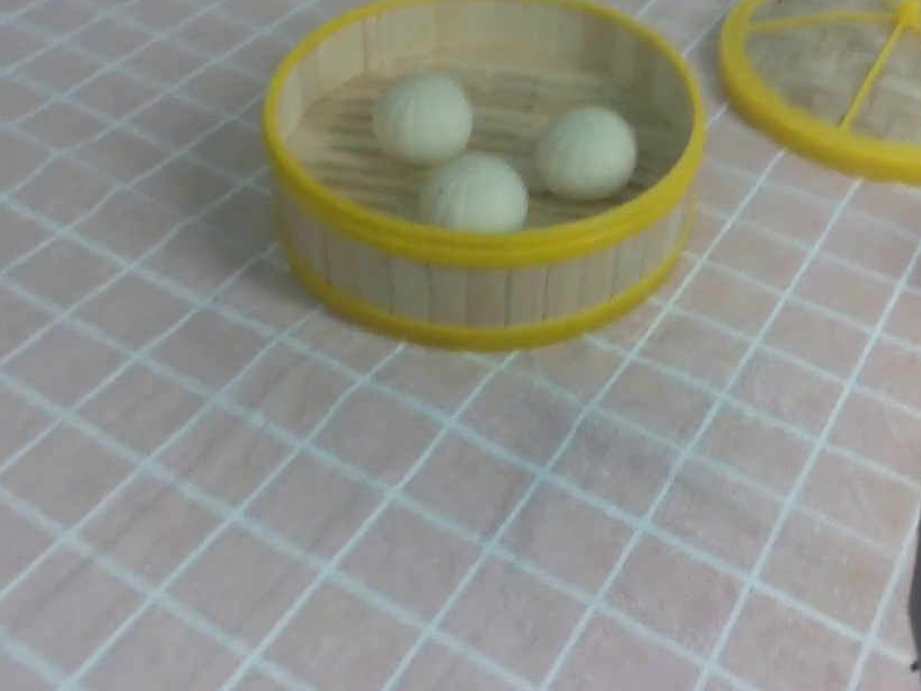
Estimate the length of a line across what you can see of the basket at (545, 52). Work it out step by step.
True size: about 19.9 cm
Opposite edges: (273, 167), (697, 167)
Size in pixels = 697 - 273 = 424 px
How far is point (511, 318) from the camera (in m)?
0.47
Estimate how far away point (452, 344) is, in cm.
48.4
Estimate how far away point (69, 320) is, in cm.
49.3
